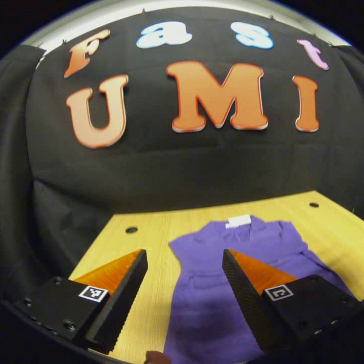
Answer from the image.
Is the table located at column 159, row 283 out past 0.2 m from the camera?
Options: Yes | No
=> Yes
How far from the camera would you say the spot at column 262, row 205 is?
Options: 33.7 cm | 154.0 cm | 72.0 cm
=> 72.0 cm
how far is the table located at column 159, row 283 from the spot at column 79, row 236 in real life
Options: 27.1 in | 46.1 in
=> 27.1 in
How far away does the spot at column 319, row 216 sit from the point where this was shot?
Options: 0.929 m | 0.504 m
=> 0.504 m
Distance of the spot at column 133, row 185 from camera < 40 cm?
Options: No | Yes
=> No
